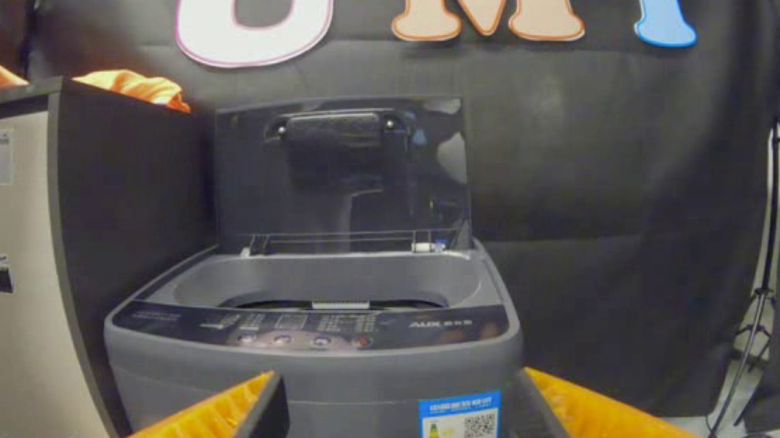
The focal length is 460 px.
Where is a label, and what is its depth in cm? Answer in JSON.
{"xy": [460, 421], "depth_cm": 34.2}
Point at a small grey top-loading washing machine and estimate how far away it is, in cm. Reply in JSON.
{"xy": [342, 295], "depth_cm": 63.7}
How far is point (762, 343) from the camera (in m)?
0.949
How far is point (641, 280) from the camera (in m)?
0.793
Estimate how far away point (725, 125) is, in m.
0.798
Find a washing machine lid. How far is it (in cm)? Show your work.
Position in the image: (342, 171)
Edges: (215, 177), (467, 172)
Apparent span = √((467 - 215)² + (177 - 172)²) = 252 px
Real span ≈ 38.9 cm
Depth = focal length × real span / apparent span = 460 × 38.9 / 252 = 71.0 cm
